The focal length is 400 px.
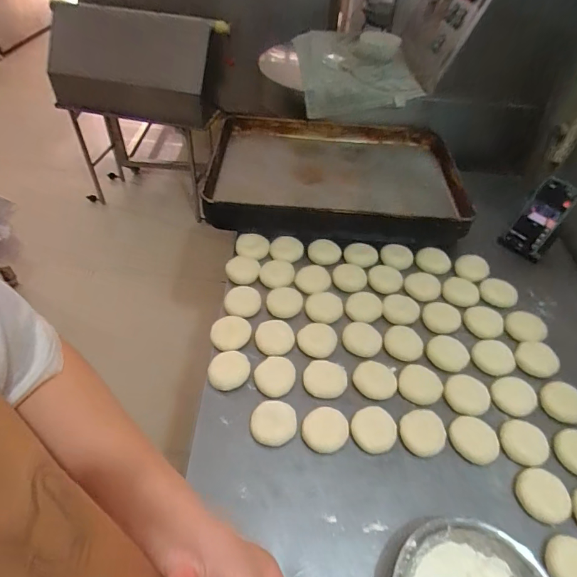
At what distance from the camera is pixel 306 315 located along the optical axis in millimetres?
760

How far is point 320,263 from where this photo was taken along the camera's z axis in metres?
0.850

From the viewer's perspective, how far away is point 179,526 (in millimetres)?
326

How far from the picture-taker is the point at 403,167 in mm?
1069

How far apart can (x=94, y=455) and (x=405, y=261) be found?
68.8 centimetres

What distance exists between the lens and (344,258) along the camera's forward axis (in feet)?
2.792

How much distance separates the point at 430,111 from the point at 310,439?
983mm

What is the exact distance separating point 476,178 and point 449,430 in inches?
32.47

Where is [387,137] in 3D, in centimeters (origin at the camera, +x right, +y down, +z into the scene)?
(28.7, -43.8, 115.0)

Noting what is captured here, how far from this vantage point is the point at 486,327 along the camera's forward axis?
763 millimetres

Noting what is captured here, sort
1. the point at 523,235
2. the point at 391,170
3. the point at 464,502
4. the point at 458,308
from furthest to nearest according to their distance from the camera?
the point at 391,170, the point at 523,235, the point at 458,308, the point at 464,502

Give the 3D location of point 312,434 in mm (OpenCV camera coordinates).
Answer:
(35, 216, 591)

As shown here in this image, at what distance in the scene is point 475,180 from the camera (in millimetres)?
1155

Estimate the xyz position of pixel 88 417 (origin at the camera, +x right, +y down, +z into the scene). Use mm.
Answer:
(-174, 112, 347)

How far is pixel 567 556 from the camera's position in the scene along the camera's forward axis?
1.654 feet

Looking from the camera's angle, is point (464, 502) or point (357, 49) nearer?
point (464, 502)

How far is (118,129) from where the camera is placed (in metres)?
2.188

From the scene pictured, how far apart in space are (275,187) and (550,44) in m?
0.783

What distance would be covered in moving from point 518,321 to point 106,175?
243.8 cm

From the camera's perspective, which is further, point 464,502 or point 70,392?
point 464,502

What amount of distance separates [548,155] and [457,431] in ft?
2.632

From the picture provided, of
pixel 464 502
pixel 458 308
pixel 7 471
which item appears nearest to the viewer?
pixel 7 471

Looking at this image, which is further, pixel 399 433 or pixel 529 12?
pixel 529 12
